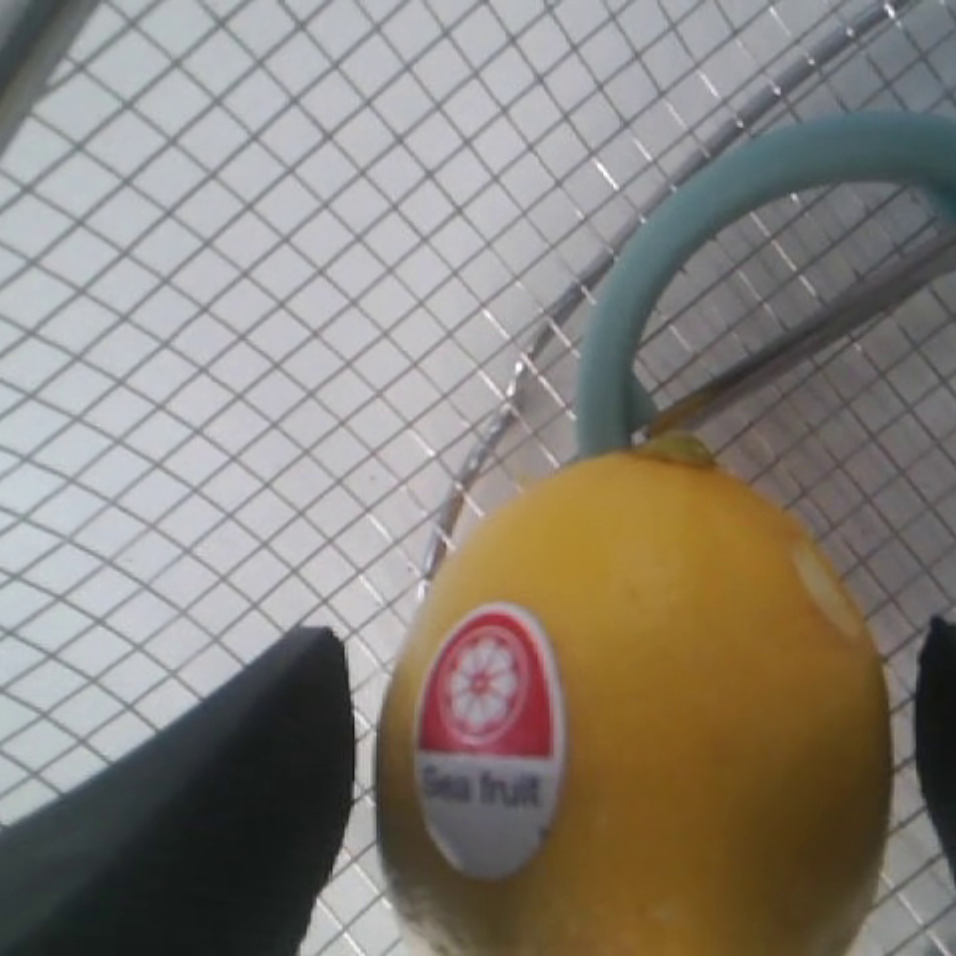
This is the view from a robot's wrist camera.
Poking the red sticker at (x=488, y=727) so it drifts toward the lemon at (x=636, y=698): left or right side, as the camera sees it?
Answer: left
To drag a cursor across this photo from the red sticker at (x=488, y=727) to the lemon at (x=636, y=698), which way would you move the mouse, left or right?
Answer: right
